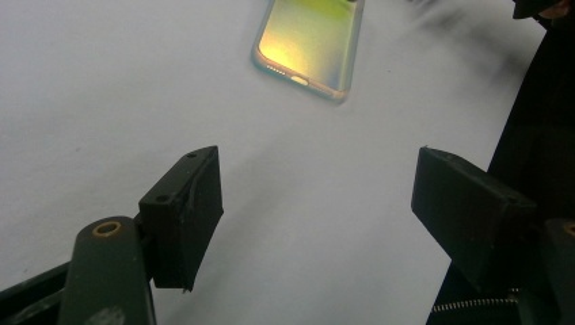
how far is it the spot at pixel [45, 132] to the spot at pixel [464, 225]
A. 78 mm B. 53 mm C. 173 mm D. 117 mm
C.
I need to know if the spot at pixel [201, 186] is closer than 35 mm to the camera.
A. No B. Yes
A.
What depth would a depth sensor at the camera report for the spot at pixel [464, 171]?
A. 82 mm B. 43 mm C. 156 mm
A.
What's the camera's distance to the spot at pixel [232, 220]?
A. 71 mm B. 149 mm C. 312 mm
B.
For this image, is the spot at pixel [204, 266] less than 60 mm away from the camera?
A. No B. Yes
A.
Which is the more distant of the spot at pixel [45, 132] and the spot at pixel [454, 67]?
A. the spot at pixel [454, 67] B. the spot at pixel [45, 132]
A.
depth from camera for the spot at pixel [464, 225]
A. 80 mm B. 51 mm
A.
